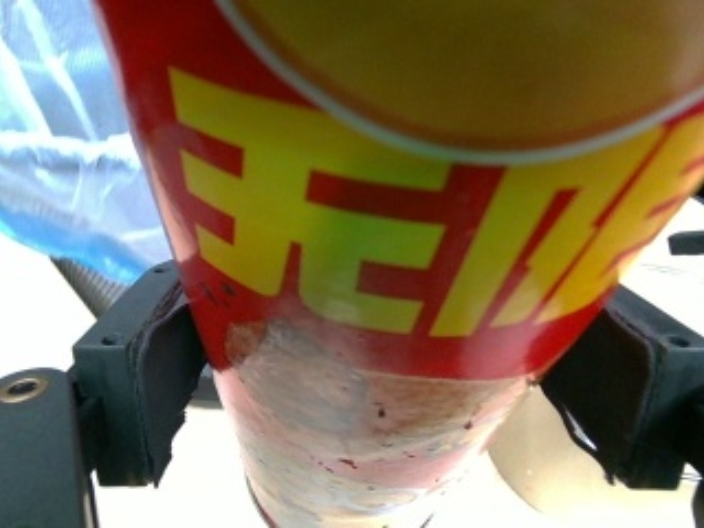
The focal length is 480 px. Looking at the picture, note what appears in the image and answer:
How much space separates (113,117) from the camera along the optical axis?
32.8 centimetres

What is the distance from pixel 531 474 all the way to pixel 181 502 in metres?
0.258

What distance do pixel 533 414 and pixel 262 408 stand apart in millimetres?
345

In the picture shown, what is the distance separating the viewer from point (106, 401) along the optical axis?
0.227 ft

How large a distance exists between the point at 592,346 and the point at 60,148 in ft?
0.593

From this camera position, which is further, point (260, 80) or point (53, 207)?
point (53, 207)

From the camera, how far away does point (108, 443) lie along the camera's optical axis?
0.071 metres

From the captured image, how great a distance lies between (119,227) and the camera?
180mm

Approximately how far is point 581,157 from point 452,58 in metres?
0.014

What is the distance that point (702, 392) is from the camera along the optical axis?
0.076 meters

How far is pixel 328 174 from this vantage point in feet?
0.136

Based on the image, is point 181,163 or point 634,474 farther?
point 634,474

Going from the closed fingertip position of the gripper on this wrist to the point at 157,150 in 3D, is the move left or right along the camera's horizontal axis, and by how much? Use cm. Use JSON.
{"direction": "left", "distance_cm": 2.3}

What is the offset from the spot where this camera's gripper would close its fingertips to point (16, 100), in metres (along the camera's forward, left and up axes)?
(0.138, 0.189, 0.098)

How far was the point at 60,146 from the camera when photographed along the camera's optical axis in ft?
0.557

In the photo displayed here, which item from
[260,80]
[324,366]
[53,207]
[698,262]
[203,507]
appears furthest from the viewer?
[698,262]

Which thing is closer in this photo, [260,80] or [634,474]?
[260,80]

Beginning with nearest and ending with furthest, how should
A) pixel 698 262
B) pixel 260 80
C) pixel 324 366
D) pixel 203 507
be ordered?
pixel 260 80, pixel 324 366, pixel 203 507, pixel 698 262

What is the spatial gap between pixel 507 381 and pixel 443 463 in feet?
0.078

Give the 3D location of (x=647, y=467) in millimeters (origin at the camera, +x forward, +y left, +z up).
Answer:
(79, -47, -33)

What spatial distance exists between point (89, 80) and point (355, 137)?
0.342 m

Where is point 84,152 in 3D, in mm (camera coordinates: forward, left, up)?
(169, 98, 41)

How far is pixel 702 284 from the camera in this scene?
42.6cm

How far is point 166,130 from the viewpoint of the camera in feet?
0.145

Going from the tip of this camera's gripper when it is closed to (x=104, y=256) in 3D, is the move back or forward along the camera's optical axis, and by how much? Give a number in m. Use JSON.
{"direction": "forward", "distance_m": 0.085}

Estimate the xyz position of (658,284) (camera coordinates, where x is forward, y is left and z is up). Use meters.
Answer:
(0.443, -0.276, -0.019)

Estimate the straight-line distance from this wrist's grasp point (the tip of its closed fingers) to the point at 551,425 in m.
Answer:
0.311
